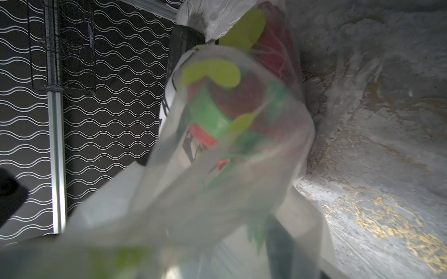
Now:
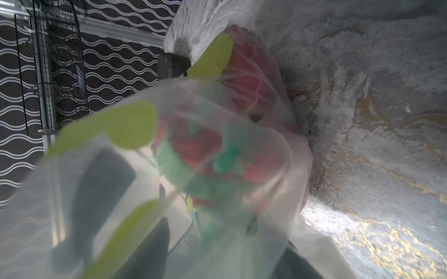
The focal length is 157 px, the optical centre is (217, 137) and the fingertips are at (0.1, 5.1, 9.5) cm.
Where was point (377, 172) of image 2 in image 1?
[374, 147]
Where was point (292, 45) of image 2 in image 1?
[314, 29]
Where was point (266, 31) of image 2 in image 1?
[291, 13]
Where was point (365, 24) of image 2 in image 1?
[387, 13]
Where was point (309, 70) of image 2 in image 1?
[326, 54]
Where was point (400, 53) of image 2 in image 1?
[413, 42]
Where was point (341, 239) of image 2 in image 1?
[332, 206]
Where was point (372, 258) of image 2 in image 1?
[356, 221]
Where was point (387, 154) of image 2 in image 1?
[385, 132]
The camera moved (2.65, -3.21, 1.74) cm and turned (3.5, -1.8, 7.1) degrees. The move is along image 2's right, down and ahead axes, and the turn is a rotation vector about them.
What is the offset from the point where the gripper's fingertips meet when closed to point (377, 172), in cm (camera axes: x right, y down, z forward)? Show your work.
In image 1: (374, 147)
Lens distortion: small
Corrected for the turn = (374, 147) rotated by (-3.5, 1.8, -7.1) degrees = (385, 137)
Parallax in y = 137 - 172 = -35 px
Pixels from centre = 137 - 137 = 0 px
Depth = (focal length * move down - pixels from centre * move ahead) / parallax = (157 * (-3.21) - 0 * 1.74) / (-35) = (-503.97 - 0) / (-35) = -503.97 / (-35) = 14.4 cm
Right of the camera ~ 14.8 cm
Down from the camera ~ 3.0 cm
From the fingertips = (right, down, depth) - fingertips = (14.8, 3.0, 14.4) - (0.1, 5.1, 9.5) = (14.7, -2.1, 4.9) cm
Between the fingers? no
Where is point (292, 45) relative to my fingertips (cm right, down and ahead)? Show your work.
In image 1: (314, 29)
Lens distortion: small
Corrected for the turn = (314, 29) rotated by (-3.5, 1.8, -7.1) degrees = (303, 30)
Parallax in y = 30 - 45 = -15 px
Pixels from centre = 30 - 137 = -107 px
Depth = (focal length * move down - pixels from centre * move ahead) / parallax = (157 * (-3.21) - (-107) * 1.74) / (-15) = (-503.97 - (-186.18)) / (-15) = -317.79 / (-15) = 21.2 cm
Right of the camera ~ 10.1 cm
Down from the camera ~ -11.6 cm
From the fingertips = (right, down, depth) - fingertips = (10.1, -11.6, 21.2) - (0.1, 5.1, 9.5) = (10.0, -16.7, 11.7) cm
Between the fingers? no
